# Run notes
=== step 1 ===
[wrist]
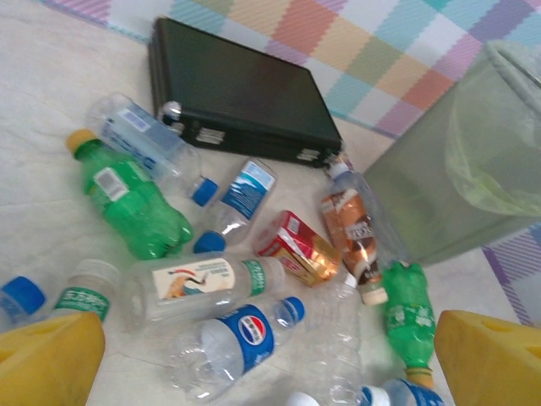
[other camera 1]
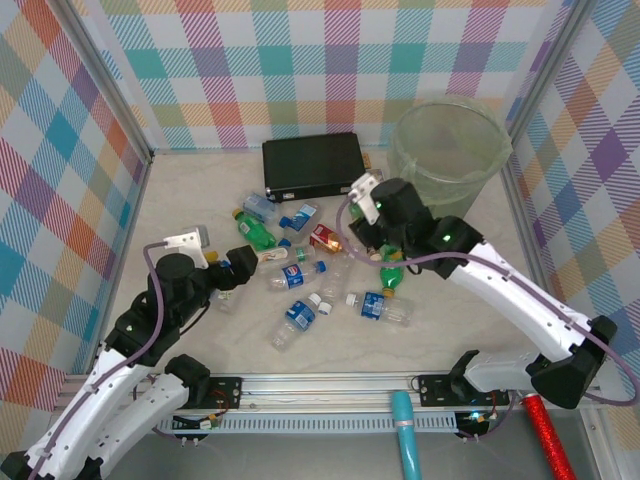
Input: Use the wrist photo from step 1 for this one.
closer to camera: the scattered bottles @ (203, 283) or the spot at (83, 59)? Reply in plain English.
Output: Of the two, the scattered bottles @ (203, 283) and the spot at (83, 59), the one nearest the camera is the scattered bottles @ (203, 283).
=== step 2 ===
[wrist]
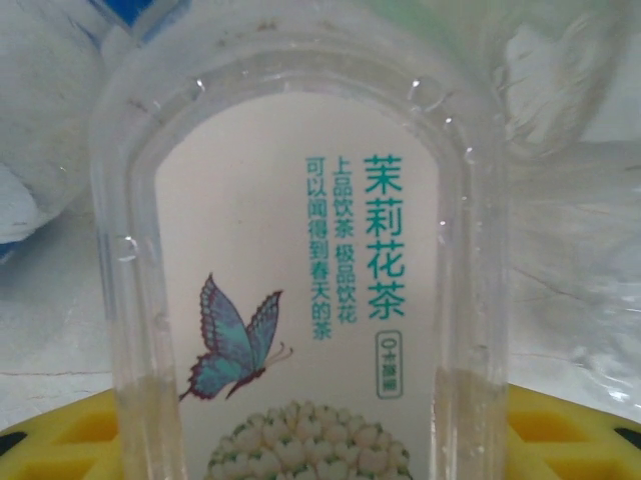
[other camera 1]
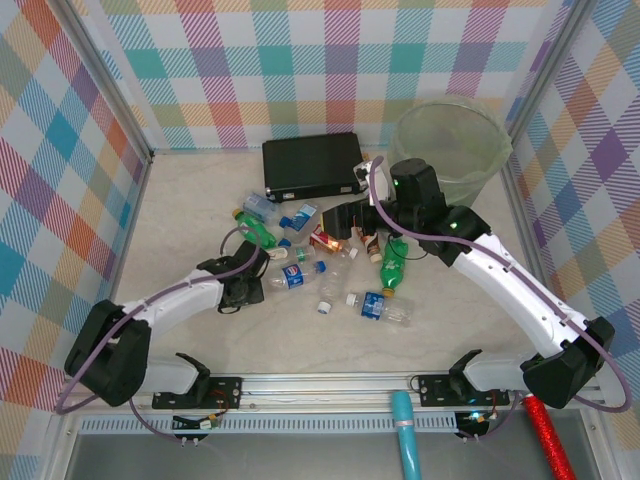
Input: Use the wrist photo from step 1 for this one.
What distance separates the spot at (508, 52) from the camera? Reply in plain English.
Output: In camera coordinates, the spot at (508, 52) has a depth of 0.505 meters.
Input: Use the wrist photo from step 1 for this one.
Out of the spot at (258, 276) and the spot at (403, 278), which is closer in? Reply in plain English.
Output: Out of the spot at (258, 276) and the spot at (403, 278), closest to the camera is the spot at (258, 276).
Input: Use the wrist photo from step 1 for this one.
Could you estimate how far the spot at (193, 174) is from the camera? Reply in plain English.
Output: Relative to the camera, the spot at (193, 174) sits at a depth of 0.383 meters.
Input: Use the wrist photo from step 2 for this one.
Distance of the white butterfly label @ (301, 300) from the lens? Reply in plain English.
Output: The range from the camera to the white butterfly label @ (301, 300) is 0.055 meters.
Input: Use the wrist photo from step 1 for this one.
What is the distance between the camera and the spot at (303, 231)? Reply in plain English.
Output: The spot at (303, 231) lies at roughly 0.397 meters from the camera.
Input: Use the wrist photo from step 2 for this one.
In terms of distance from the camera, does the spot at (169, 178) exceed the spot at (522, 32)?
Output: no
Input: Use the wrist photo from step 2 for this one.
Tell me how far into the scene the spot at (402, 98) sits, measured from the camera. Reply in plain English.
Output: Along the camera's viewing axis, the spot at (402, 98) is 0.105 meters out.
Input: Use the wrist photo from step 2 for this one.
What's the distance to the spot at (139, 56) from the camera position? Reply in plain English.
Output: The camera depth at the spot at (139, 56) is 0.107 meters.
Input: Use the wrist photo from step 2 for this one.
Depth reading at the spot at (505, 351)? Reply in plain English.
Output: Along the camera's viewing axis, the spot at (505, 351) is 0.114 meters out.
